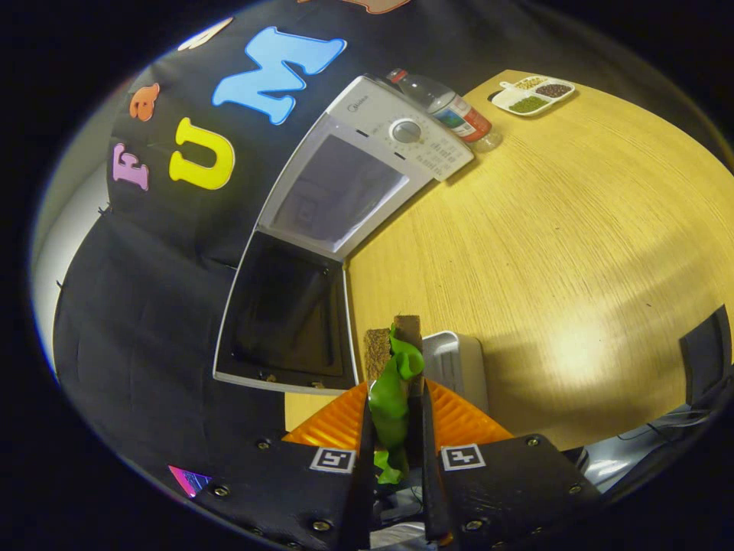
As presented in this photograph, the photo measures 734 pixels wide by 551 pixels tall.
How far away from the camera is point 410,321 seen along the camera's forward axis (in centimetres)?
14.1

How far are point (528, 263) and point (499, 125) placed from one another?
296mm

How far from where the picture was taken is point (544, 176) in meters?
0.223

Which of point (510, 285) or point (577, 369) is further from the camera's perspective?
point (510, 285)

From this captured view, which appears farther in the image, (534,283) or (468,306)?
(468,306)

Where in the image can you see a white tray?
[456,363]

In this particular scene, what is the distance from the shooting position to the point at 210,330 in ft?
2.996

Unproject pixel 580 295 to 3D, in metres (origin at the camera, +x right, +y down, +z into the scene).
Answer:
(0.188, 0.018, 0.163)

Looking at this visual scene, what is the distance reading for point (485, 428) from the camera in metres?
0.077

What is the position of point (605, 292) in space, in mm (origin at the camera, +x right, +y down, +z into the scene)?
(202, 14, 141)

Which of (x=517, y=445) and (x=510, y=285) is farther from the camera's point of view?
(x=510, y=285)

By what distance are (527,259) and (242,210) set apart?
938 millimetres

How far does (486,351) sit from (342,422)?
194 mm

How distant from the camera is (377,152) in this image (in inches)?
13.36

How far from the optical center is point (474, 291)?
27.0 centimetres

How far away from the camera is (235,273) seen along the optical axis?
1109mm

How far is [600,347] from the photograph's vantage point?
5.14 inches

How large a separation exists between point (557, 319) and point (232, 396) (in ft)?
3.668
